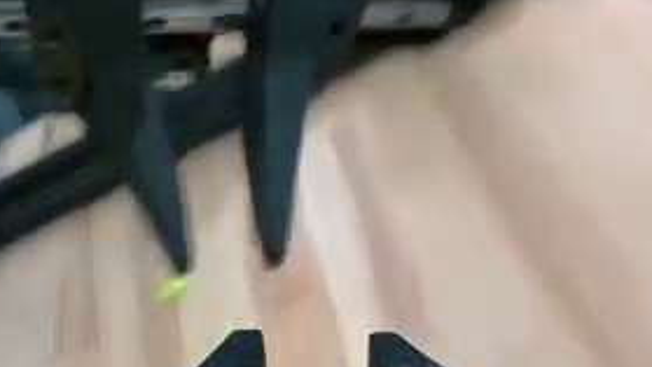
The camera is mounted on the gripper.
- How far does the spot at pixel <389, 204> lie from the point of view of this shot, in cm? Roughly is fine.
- 42 cm
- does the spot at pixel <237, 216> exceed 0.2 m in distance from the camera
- Yes
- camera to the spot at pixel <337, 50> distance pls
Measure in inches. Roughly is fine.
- 9 in
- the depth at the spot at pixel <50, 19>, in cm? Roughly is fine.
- 19 cm
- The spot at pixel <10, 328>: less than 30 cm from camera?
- No
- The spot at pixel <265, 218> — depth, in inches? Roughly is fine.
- 8 in
